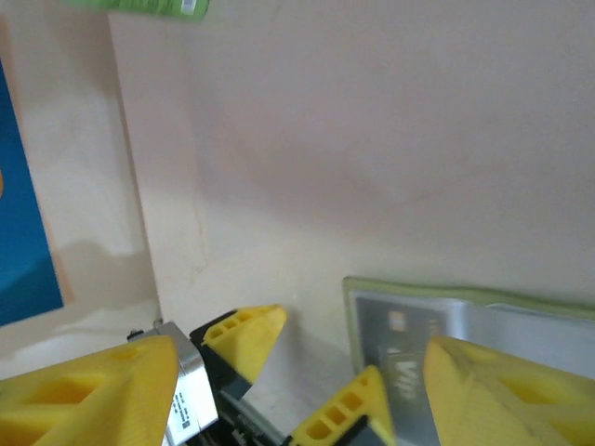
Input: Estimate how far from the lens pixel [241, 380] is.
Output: Close to 27.5 cm.
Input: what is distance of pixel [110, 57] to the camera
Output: Estimated at 55.1 cm.
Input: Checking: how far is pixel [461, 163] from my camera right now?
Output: About 16.9 cm.
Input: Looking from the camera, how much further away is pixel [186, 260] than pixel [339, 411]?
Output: Close to 28.1 cm.
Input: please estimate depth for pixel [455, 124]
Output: Estimated at 16.8 cm.
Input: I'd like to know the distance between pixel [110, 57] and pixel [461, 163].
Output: It comes to 57.1 cm.
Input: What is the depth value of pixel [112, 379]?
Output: It's 6.9 cm away.
